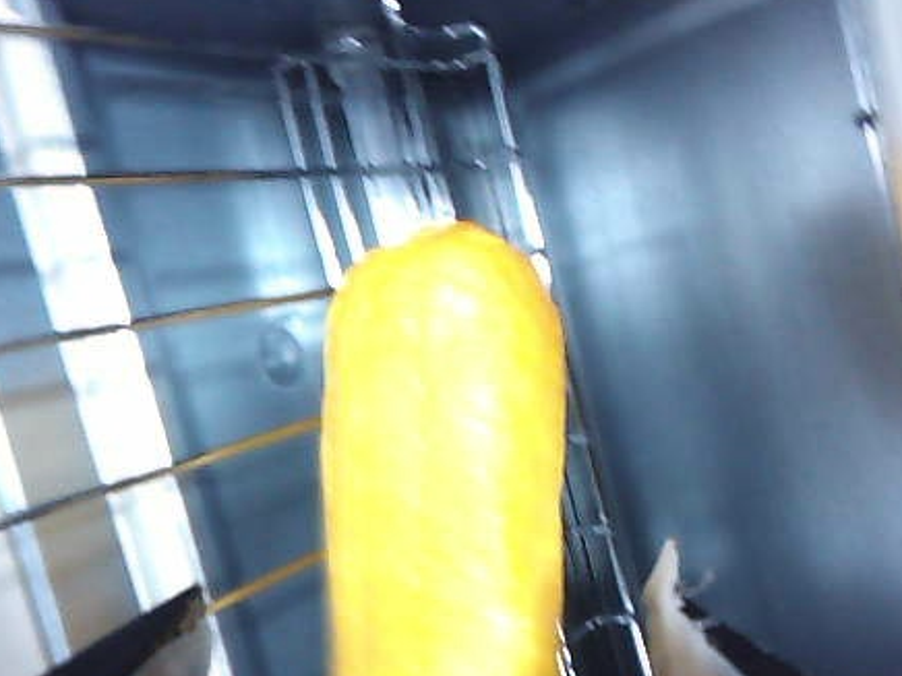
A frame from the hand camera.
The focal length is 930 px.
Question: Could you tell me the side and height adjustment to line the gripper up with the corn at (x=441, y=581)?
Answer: 0.001m to the right; 0.013m up

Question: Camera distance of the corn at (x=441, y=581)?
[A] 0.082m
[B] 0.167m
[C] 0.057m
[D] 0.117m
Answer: [D]

